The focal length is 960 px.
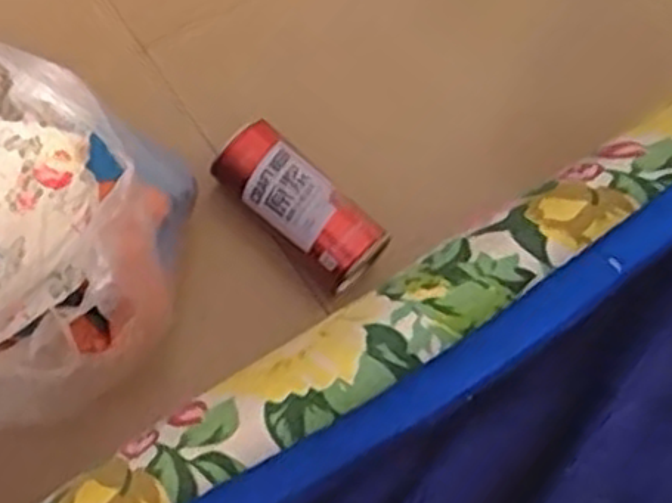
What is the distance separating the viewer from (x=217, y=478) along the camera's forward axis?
0.467 metres

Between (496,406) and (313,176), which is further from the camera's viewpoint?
(313,176)

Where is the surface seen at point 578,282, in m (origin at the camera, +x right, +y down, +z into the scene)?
(0.122, 0.016, 0.504)

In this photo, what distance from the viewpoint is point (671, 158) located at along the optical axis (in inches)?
21.60

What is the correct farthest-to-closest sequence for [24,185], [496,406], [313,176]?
[313,176] → [24,185] → [496,406]

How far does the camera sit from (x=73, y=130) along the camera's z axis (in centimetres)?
77.4

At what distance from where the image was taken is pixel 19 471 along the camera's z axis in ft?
3.554

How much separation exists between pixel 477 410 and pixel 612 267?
10.6 centimetres

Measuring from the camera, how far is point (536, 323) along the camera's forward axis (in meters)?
0.494

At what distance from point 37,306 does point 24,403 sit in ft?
0.374

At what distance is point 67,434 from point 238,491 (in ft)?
2.297

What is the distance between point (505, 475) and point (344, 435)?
0.252 ft

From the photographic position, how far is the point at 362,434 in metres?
0.468

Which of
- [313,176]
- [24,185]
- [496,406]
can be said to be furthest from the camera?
[313,176]

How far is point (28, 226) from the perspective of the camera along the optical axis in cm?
77.8

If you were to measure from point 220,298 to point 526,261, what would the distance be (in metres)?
0.598

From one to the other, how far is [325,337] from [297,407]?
0.158 ft

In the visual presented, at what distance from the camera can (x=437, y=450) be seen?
17.93 inches

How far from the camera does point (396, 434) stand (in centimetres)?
46.5

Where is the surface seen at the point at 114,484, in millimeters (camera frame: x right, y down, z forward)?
(-111, 116, 471)

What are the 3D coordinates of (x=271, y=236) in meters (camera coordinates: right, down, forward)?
(-0.075, -0.017, 1.079)

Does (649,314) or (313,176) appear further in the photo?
(313,176)

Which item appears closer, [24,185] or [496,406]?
[496,406]
